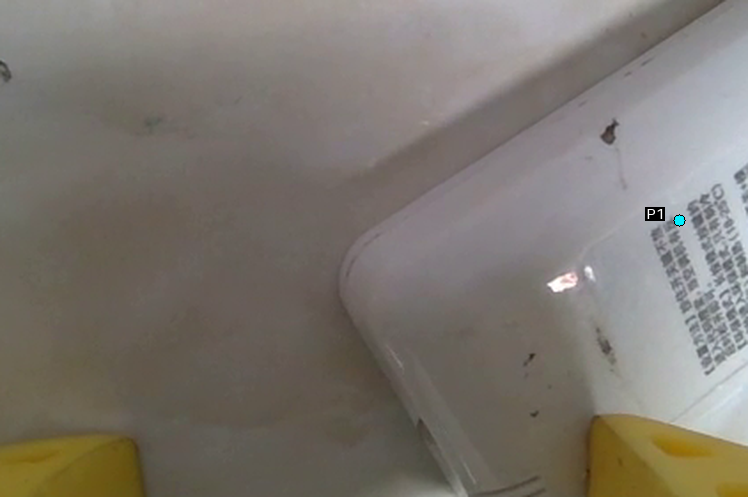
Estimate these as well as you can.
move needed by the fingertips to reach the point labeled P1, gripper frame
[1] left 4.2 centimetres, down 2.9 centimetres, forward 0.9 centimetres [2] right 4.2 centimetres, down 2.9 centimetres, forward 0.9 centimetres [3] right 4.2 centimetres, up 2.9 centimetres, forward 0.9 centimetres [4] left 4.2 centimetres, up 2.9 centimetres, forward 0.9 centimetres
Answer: 3
